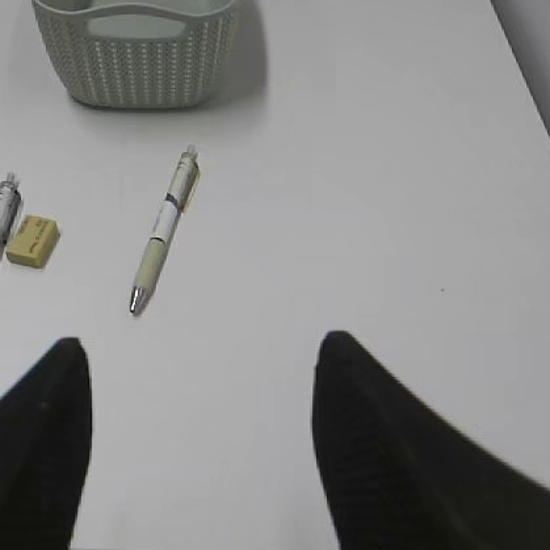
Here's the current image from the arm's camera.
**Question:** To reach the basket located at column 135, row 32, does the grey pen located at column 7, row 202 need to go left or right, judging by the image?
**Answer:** right

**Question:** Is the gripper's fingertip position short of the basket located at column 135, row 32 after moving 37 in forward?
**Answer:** No.

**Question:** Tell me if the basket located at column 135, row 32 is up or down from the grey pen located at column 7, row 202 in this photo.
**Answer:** up

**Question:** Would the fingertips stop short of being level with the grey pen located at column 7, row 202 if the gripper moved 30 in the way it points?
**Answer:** No.

